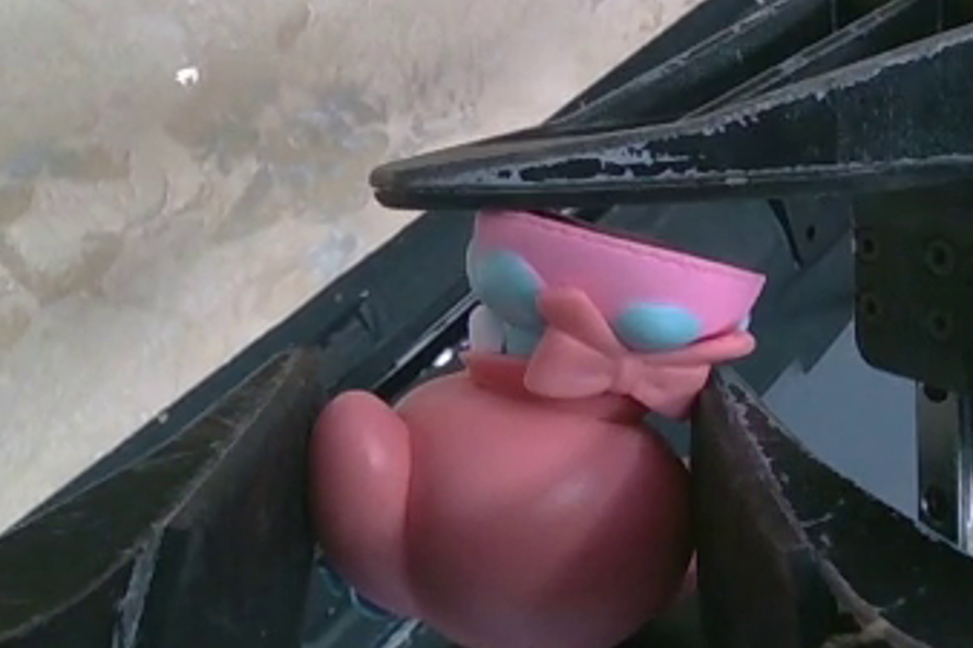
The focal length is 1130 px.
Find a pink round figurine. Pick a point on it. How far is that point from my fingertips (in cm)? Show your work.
Where the fingertips would meet: at (506, 376), depth ≈ 14.8 cm
Pink round figurine: at (508, 505), depth ≈ 12.3 cm
Forward = object depth − fingertip depth = 12.3 − 14.8 = -2.5 cm
Right of the fingertips ≈ 0.2 cm
Down from the fingertips ≈ 1.0 cm
Total distance = √(forward² + right² + down²) = √((-2.5)² + 0.2² + 1.0²) = 2.7 cm
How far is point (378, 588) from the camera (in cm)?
12.7
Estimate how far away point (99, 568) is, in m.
0.079
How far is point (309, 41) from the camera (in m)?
0.307
